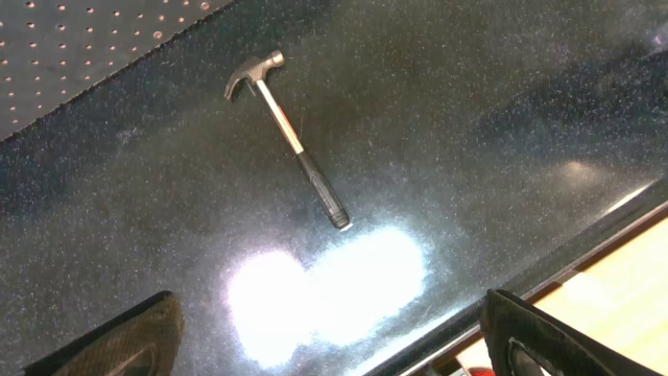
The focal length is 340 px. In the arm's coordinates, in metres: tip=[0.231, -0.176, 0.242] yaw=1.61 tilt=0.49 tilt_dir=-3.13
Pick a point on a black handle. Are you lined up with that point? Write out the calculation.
Black handle: at (337, 214)
Going straight down, the gripper lands at: (331, 221)
Error right in the image ≈ 0.006 m
Error up in the image ≈ 0.007 m
Image right, in the arm's axes = (cos(yaw), sin(yaw)) = (cos(1.61), sin(1.61)) = (-0.039, 0.999)
Image up, in the arm's axes = (-sin(yaw), cos(yaw)) = (-0.999, -0.039)
Move = error right * image right + error up * image up = 0.006 * (-0.039, 0.999) + 0.007 * (-0.999, -0.039) = (-0.007, 0.006) m
Target = tip + move = (0.231, -0.176) + (-0.007, 0.006) = (0.224, -0.170) m
Length of the move = sqrt((-0.007)^2 + 0.006^2) = 0.009 m
Lined up (within 0.02 m)? 0.009 < 0.02, so yes
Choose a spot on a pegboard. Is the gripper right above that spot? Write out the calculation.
Pegboard: at (70, 40)
Going straight down, the gripper lands at: (331, 221)
Error right in the image ≈ -0.219 m
Error up in the image ≈ 0.151 m
Image right, in the arm's axes = (cos(yaw), sin(yaw)) = (cos(1.61), sin(1.61)) = (-0.039, 0.999)
Image up, in the arm's axes = (-sin(yaw), cos(yaw)) = (-0.999, -0.039)
Move = error right * image right + error up * image up = -0.219 * (-0.039, 0.999) + 0.151 * (-0.999, -0.039) = (-0.142, -0.225) m
Target = tip + move = (0.231, -0.176) + (-0.142, -0.225) = (0.089, -0.401) m
Length of the move = sqrt((-0.142)^2 + (-0.225)^2) = 0.266 m
Lined up (within 0.02 m)? 0.266 >= 0.02, so no
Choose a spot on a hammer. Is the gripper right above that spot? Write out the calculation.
Hammer: at (254, 68)
Going straight down, the gripper lands at: (331, 221)
Error right in the image ≈ -0.075 m
Error up in the image ≈ 0.144 m
Image right, in the arm's axes = (cos(yaw), sin(yaw)) = (cos(1.61), sin(1.61)) = (-0.039, 0.999)
Image up, in the arm's axes = (-sin(yaw), cos(yaw)) = (-0.999, -0.039)
Move = error right * image right + error up * image up = -0.075 * (-0.039, 0.999) + 0.144 * (-0.999, -0.039) = (-0.141, -0.081) m
Target = tip + move = (0.231, -0.176) + (-0.141, -0.081) = (0.090, -0.257) m
Length of the move = sqrt((-0.141)^2 + (-0.081)^2) = 0.163 m
Lined up (within 0.02 m)? 0.163 >= 0.02, so no
